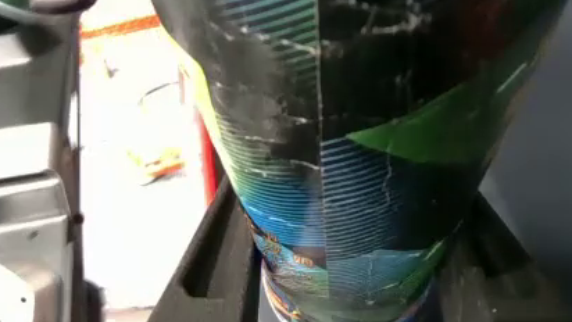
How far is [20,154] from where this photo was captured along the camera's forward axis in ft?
1.261

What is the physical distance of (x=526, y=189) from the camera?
0.701 ft

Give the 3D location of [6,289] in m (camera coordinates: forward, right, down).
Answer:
(0.321, -0.192, 0.089)

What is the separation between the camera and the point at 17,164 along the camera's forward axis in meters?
0.378

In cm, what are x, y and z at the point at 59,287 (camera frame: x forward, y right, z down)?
(34.3, -16.7, 9.4)

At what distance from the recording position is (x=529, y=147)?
22.2cm

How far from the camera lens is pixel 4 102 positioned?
0.420m

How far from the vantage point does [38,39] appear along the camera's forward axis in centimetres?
45.7

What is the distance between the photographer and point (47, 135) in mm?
397

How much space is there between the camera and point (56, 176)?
0.378 metres

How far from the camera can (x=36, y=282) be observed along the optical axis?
32.9cm
